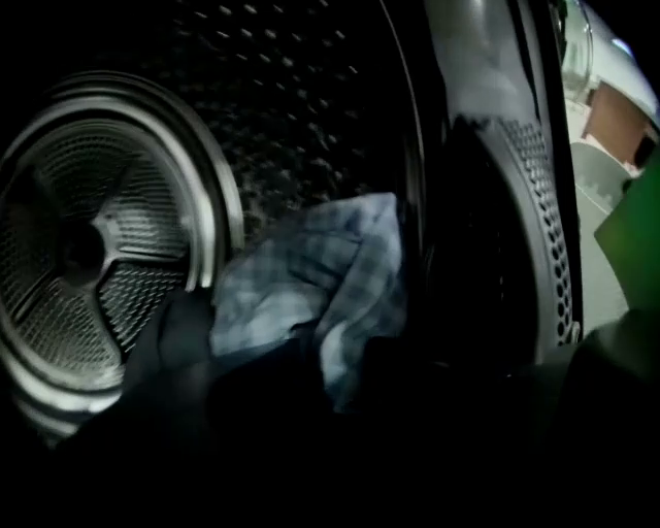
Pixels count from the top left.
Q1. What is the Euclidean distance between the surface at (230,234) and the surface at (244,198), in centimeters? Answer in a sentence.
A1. The surface at (244,198) lies at a distance from the surface at (230,234) of about 8 centimeters.

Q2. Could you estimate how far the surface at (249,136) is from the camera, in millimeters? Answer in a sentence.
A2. In camera coordinates, the surface at (249,136) has a depth of 199 millimeters.

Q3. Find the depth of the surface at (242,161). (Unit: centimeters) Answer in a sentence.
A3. In this image, the depth of the surface at (242,161) is roughly 23 centimeters.

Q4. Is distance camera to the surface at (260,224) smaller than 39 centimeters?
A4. yes

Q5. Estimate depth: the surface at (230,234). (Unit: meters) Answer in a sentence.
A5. In camera coordinates, the surface at (230,234) has a depth of 0.27 meters.

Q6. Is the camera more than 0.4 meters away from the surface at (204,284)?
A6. no

